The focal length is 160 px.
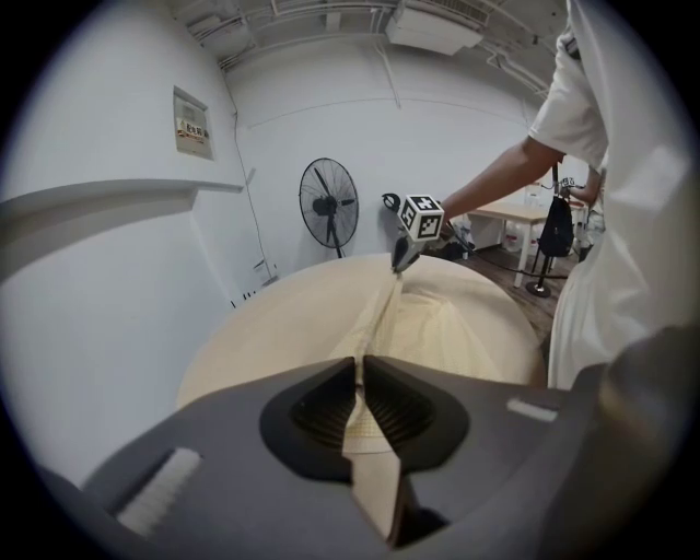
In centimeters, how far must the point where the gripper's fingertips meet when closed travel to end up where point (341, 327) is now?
31.3

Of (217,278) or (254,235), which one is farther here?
(254,235)

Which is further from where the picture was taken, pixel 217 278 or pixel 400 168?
pixel 400 168

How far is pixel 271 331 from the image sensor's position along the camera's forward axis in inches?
17.58

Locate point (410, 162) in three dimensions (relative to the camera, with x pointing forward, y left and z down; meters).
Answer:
(1.553, -0.630, -1.276)

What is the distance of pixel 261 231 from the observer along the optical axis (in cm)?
160.9

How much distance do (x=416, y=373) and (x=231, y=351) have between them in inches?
20.73

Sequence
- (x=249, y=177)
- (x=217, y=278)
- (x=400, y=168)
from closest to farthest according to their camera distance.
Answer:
1. (x=217, y=278)
2. (x=249, y=177)
3. (x=400, y=168)

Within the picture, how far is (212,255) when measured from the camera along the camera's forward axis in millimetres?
981

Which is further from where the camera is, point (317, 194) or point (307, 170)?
point (317, 194)

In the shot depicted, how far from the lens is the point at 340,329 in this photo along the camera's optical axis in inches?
15.96

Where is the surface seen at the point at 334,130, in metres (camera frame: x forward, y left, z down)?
(1.328, 0.196, -1.481)

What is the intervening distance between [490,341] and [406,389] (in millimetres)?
334

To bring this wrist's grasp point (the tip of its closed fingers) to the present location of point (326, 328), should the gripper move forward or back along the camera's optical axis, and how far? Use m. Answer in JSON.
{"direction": "forward", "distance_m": 0.309}

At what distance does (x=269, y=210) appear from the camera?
155.2 cm

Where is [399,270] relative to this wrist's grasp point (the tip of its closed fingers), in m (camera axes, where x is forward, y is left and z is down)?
(0.317, -0.114, -0.072)

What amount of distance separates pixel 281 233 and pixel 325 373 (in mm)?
1841

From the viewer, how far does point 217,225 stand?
1.026m

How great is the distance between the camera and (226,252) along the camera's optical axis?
1113mm

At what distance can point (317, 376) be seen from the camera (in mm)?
77

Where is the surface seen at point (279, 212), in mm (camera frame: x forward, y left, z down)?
(1581, 779, -683)

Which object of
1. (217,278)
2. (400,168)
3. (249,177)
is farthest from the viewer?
(400,168)

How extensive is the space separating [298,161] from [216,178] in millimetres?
802

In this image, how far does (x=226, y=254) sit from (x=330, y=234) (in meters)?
0.886

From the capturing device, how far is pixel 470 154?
155.1 centimetres

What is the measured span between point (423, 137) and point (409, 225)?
6.455 ft

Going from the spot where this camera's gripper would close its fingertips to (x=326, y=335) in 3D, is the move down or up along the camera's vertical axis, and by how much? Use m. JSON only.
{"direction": "down", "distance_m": 0.091}
